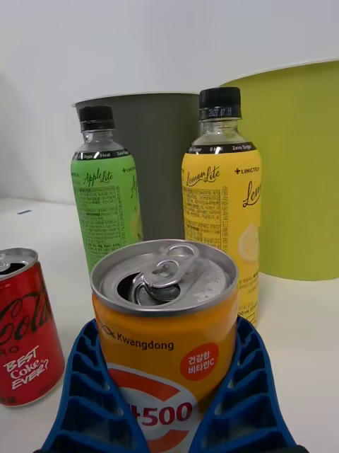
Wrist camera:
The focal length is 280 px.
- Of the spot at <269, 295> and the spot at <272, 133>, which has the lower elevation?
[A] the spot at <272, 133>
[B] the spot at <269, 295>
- [B] the spot at <269, 295>
